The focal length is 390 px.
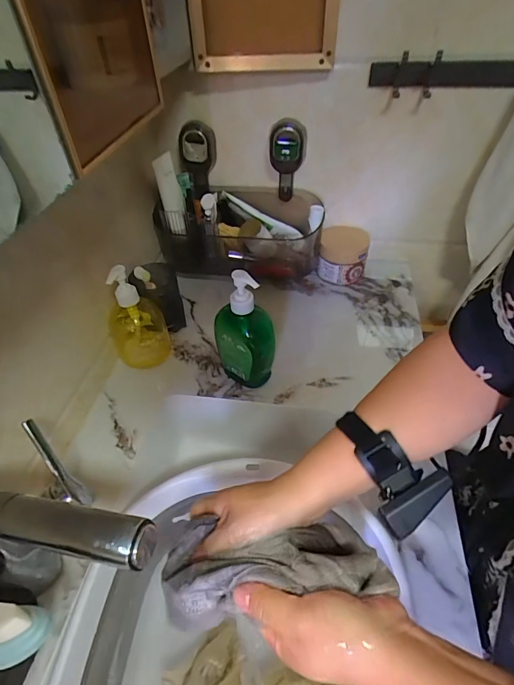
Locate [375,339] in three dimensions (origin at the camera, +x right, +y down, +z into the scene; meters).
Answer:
(0.202, -0.006, 0.656)

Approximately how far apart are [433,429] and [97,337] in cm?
48.6

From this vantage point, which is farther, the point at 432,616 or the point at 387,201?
the point at 387,201

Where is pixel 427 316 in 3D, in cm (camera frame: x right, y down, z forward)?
(38.4, -5.9, 86.6)

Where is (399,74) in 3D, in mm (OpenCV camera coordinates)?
(198, -375, 539)

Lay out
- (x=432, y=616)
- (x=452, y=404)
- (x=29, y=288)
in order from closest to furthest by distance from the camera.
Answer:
(x=452, y=404)
(x=432, y=616)
(x=29, y=288)

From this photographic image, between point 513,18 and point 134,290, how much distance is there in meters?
0.611

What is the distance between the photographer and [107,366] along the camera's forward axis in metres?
0.601

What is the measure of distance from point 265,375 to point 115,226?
0.370 meters

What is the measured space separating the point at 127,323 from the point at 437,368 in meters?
0.475

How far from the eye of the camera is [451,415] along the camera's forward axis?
323 mm

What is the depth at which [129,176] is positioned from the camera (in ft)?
2.028

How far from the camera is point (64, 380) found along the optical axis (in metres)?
0.544

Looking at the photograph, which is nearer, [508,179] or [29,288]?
[29,288]

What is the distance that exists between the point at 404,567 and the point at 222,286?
0.552 meters

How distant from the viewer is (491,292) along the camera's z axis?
0.292 metres

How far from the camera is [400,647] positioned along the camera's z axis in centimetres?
23.8

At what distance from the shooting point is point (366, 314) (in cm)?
69.8

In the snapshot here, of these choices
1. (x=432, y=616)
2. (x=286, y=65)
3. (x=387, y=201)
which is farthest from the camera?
(x=387, y=201)

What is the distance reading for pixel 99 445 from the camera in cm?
52.4

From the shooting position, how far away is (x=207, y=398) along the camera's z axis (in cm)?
58.3

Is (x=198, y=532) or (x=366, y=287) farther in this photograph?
(x=366, y=287)

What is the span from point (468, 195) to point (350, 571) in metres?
0.650
